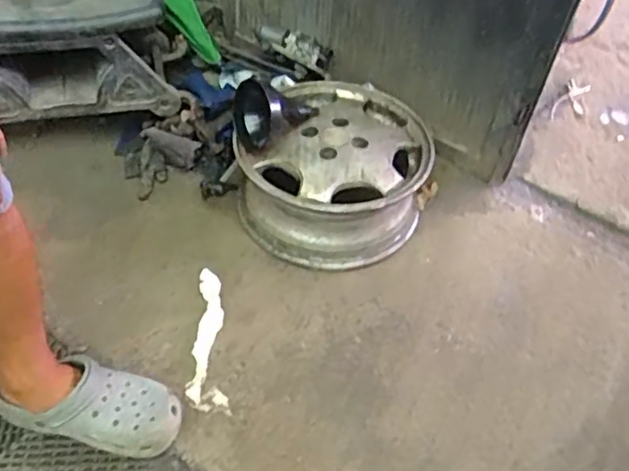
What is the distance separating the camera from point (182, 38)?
1.475m

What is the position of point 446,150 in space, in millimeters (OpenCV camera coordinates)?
(302, -195, 1391)

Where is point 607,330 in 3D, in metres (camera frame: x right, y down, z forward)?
(0.547, 0.177, 1.134)

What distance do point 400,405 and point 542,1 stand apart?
2.391 feet

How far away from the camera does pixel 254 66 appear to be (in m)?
1.480

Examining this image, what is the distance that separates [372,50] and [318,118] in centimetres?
27.0

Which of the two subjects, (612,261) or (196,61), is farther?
(196,61)

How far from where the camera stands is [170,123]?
1.343 m

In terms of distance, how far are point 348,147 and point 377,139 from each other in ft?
0.219

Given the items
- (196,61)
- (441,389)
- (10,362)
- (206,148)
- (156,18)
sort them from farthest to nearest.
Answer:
(196,61) → (206,148) → (156,18) → (441,389) → (10,362)

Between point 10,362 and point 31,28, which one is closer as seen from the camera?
point 10,362

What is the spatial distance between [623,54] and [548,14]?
802 millimetres

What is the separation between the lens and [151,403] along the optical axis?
910 millimetres

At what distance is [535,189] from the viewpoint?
1.368m

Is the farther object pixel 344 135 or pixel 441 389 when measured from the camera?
pixel 344 135

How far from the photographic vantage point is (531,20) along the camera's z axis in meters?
1.079

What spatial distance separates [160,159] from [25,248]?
0.648 meters

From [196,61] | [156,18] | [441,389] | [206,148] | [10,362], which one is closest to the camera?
[10,362]

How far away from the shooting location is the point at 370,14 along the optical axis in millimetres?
1320

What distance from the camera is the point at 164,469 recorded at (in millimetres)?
897

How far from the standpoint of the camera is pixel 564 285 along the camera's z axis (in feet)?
3.947

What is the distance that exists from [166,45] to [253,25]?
8.70 inches

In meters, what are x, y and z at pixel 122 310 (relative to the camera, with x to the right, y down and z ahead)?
(-0.348, 0.137, 1.103)
